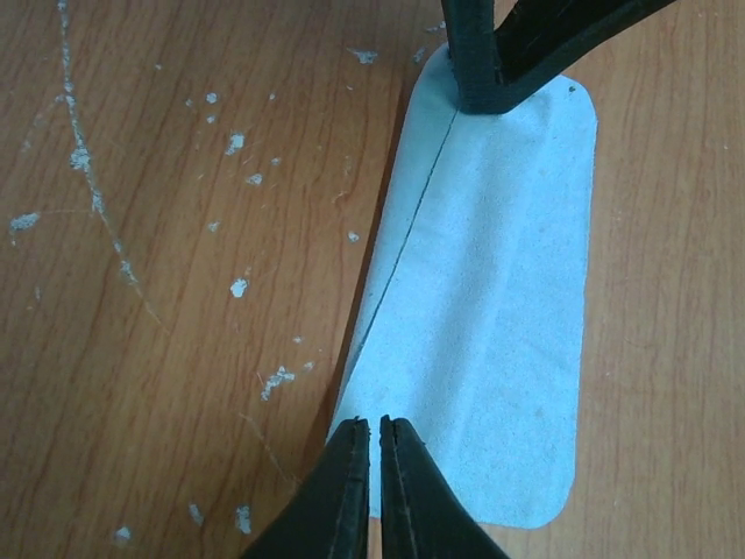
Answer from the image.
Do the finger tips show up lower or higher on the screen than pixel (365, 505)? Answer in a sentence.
In the camera image, the finger tips appear higher than pixel (365, 505).
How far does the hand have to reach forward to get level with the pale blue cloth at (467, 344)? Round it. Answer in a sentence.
The pale blue cloth at (467, 344) lies ahead of the gripper tips, along the gripper axis, by 0.03 meters.
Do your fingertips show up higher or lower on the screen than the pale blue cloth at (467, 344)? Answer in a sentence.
The fingertips are lower in the image.
